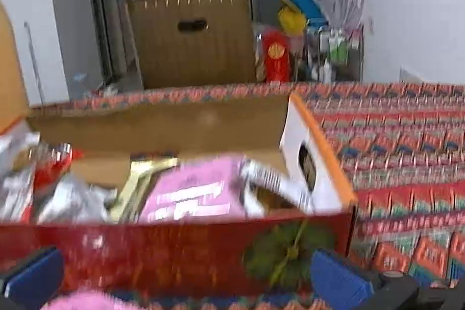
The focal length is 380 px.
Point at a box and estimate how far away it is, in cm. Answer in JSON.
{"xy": [194, 39], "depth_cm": 114.7}
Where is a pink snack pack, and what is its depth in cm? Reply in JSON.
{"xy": [202, 189], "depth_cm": 25.5}
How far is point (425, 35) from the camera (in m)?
1.12
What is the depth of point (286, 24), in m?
2.44
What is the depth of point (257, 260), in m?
0.22
